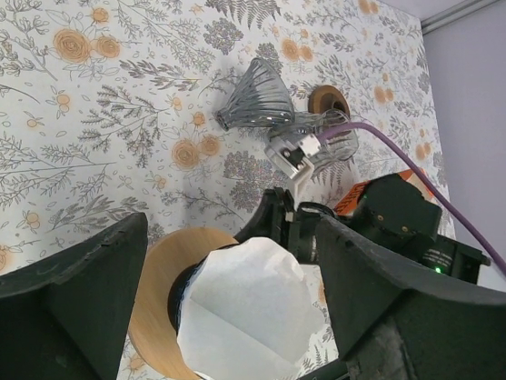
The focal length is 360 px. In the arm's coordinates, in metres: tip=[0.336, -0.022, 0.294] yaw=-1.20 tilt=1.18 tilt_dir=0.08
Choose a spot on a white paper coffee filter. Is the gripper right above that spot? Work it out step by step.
White paper coffee filter: pixel (249, 318)
Where the gripper would land: (80, 240)
Offset right in the image ≈ 0.047 m
Offset up in the image ≈ -0.049 m
Image right, in the arm's axes = (cos(yaw), sin(yaw)) = (cos(-1.20), sin(-1.20)) = (0.362, -0.932)
Image up, in the arm's axes = (-sin(yaw), cos(yaw)) = (0.932, 0.362)
Move = offset right × image right + offset up × image up = 0.047 × (0.362, -0.932) + (-0.049) × (0.932, 0.362) = (-0.029, -0.062) m
New position = tip + move = (0.336, -0.022) + (-0.029, -0.062) = (0.307, -0.084) m
Length of the move = √((-0.029)² + (-0.062)²) = 0.068 m
Lined up (within 0.02 m)? 0.068 ≥ 0.02, so no
